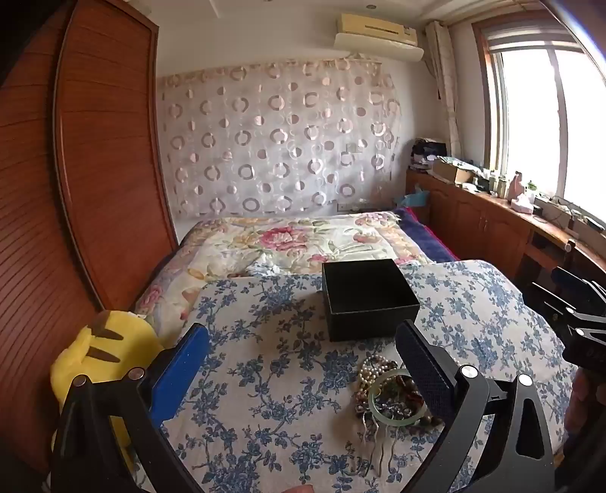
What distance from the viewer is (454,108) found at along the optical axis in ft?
4.879

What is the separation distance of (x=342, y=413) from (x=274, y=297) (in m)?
0.238

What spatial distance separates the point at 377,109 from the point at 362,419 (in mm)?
2327

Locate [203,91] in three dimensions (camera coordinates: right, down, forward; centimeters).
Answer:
(-89.8, -150.5, 156.5)

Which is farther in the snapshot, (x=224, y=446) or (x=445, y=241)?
(x=445, y=241)

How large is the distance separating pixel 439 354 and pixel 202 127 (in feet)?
7.463

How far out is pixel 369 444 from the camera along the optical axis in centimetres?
17.9

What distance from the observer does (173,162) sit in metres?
1.838

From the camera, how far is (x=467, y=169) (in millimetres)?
1400

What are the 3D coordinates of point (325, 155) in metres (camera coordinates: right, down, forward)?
(0.213, -0.946, 2.007)

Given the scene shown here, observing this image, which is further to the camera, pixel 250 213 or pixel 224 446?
pixel 250 213

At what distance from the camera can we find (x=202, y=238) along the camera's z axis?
1.237 m

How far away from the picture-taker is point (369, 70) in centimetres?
159.7

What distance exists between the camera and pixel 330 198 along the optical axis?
2210mm

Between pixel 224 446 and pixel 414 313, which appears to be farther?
pixel 414 313

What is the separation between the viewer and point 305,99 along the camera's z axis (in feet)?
5.670

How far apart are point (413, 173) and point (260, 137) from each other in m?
1.501
